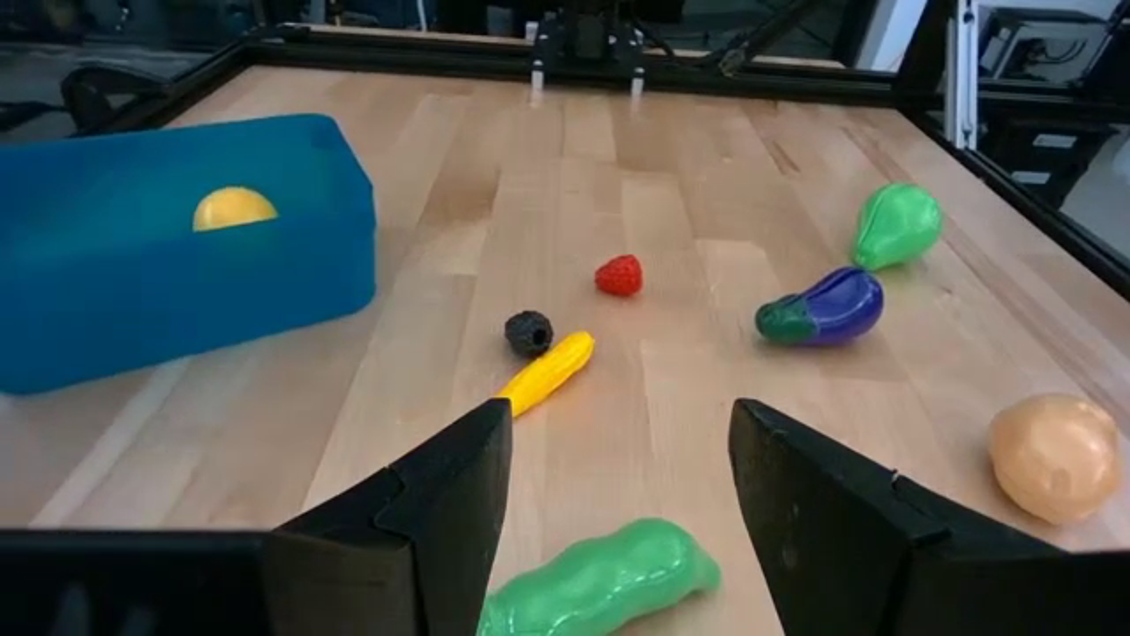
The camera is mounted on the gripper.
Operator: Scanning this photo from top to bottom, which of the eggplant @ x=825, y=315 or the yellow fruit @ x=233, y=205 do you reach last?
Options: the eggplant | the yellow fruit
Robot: the eggplant
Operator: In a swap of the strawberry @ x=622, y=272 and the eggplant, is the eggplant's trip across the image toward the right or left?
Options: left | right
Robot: left
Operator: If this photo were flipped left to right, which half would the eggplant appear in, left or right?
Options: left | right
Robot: left
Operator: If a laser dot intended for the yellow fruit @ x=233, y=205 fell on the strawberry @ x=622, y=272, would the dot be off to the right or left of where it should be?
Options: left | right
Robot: right
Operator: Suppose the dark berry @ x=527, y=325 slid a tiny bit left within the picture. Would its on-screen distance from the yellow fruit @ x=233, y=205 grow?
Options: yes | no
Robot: no
